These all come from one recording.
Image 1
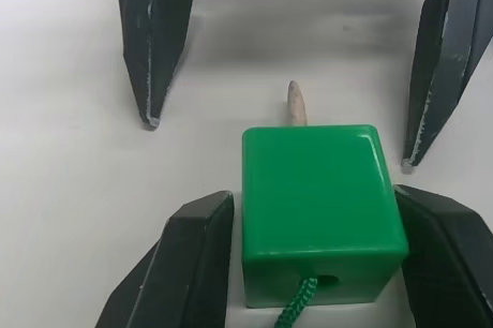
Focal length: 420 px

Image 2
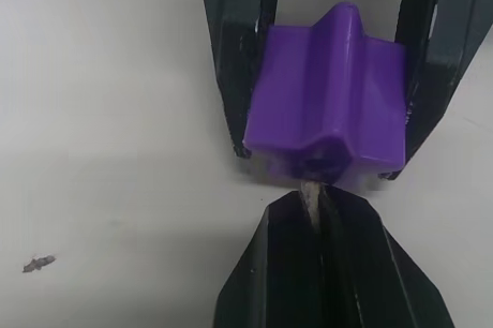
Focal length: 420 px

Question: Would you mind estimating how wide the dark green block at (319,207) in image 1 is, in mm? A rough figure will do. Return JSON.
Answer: {"result_mm": 30}

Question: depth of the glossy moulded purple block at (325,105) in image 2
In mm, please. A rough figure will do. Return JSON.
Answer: {"result_mm": 78}

